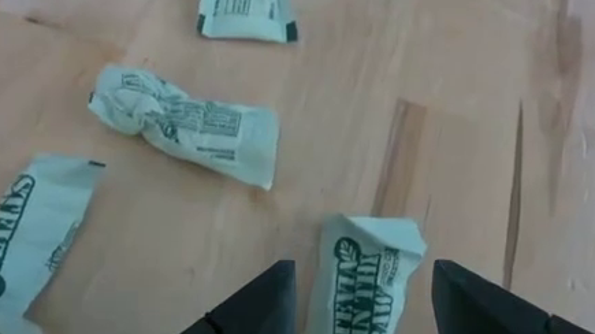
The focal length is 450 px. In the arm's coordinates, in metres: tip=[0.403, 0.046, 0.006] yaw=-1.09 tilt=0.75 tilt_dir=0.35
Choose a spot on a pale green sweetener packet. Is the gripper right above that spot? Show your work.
Pale green sweetener packet: at (23, 245)
Going straight down, the gripper lands at: (367, 291)
Error right in the image ≈ -0.084 m
Error up in the image ≈ 0.007 m
Image right, in the arm's axes = (cos(yaw), sin(yaw)) = (cos(-1.09), sin(-1.09)) = (0.462, -0.887)
Image up, in the arm's axes = (-sin(yaw), cos(yaw)) = (0.887, 0.462)
Move = error right * image right + error up * image up = -0.084 * (0.462, -0.887) + 0.007 * (0.887, 0.462) = (-0.033, 0.078) m
Goal = tip + move = (0.403, 0.046) + (-0.033, 0.078) = (0.370, 0.124) m
Distance to move = sqrt((-0.033)^2 + 0.078^2) = 0.085 m
Lined up (within 0.02 m)? 0.085 >= 0.02, so no
